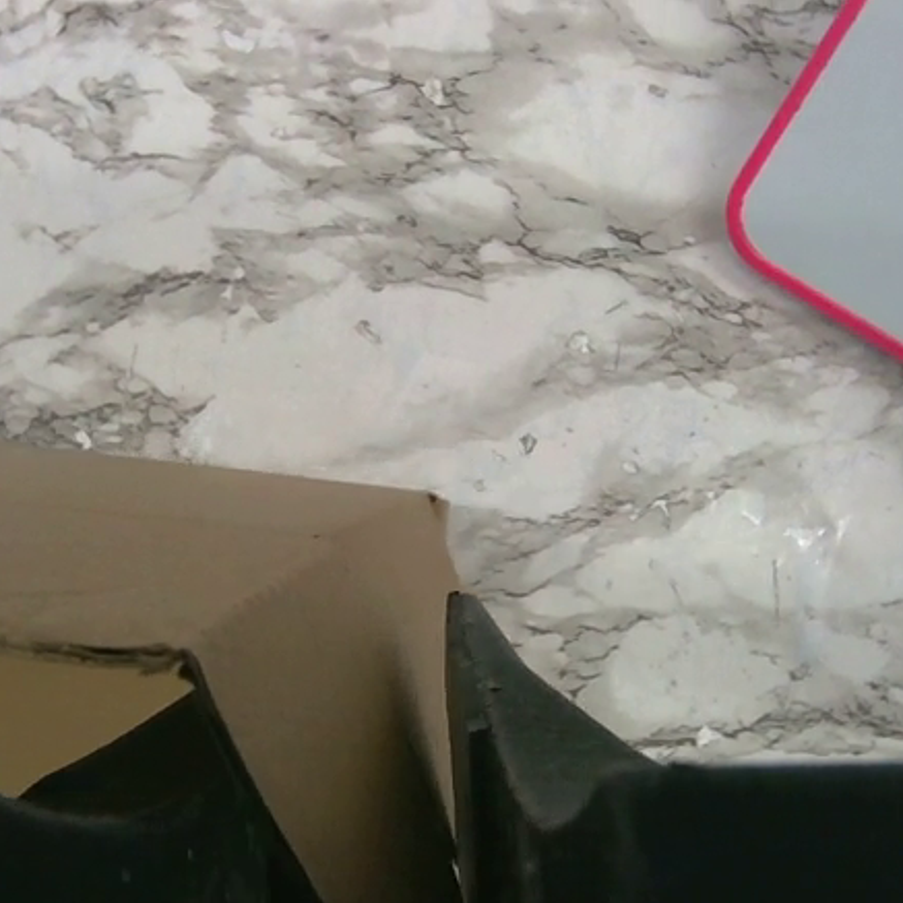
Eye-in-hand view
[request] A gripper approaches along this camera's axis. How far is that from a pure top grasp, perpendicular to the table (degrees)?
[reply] 6 deg
